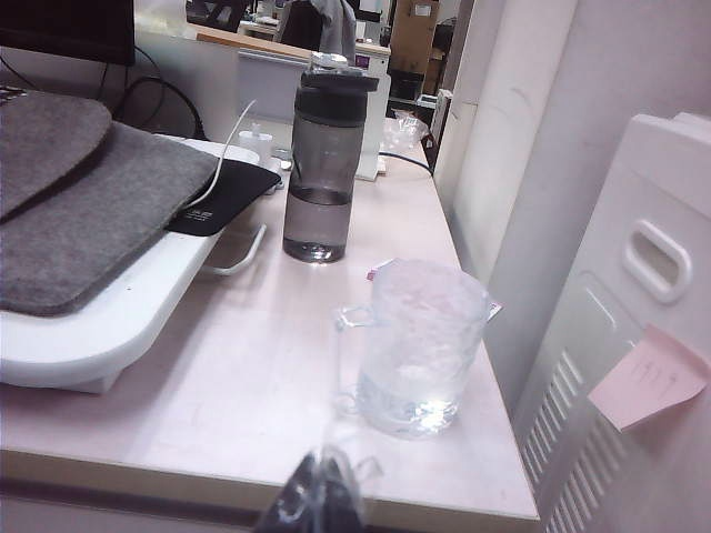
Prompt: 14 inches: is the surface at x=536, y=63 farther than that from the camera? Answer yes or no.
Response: yes

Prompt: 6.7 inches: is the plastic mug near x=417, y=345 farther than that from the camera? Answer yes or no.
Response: yes

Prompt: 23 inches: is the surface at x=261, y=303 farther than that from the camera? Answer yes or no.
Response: no

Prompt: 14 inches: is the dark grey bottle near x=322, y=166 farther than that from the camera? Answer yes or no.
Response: yes

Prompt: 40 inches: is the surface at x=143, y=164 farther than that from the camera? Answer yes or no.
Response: no

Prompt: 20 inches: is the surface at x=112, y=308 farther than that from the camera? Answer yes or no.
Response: no

